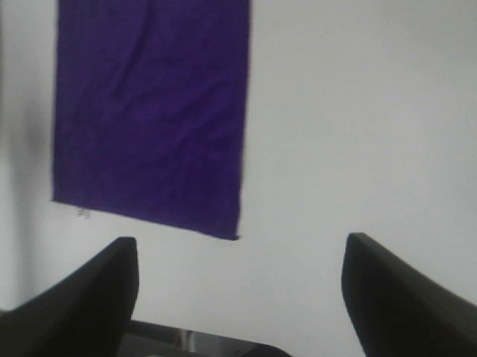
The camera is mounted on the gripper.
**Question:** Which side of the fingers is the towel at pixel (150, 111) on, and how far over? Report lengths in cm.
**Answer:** 9.4 to the left

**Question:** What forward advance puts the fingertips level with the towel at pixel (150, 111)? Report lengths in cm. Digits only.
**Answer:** 32.1

